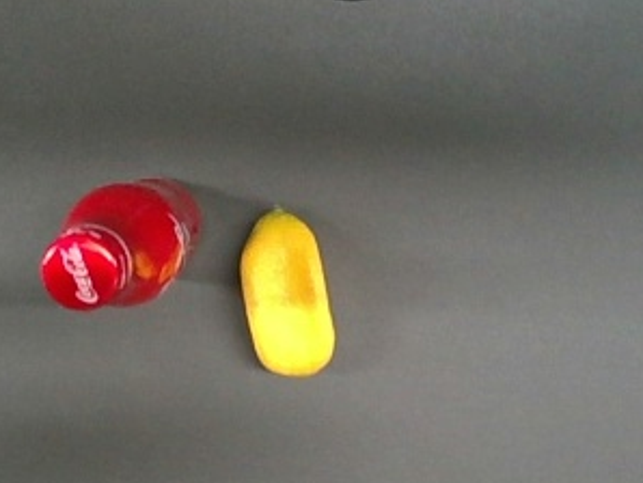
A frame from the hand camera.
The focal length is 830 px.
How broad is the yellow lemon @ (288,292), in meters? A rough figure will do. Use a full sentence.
The yellow lemon @ (288,292) has a width of 0.04 m.
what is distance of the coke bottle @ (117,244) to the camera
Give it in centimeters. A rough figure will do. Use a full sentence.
From the viewpoint of this photo, the coke bottle @ (117,244) is 28 cm away.
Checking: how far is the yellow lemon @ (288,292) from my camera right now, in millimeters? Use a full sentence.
The yellow lemon @ (288,292) sits 415 mm from the camera.
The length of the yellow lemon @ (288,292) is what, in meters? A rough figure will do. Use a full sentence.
The overall length of the yellow lemon @ (288,292) works out to 0.08 m.
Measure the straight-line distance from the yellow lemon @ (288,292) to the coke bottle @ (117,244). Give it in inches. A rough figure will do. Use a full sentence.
The coke bottle @ (117,244) lies at a distance from the yellow lemon @ (288,292) of about 6 in.
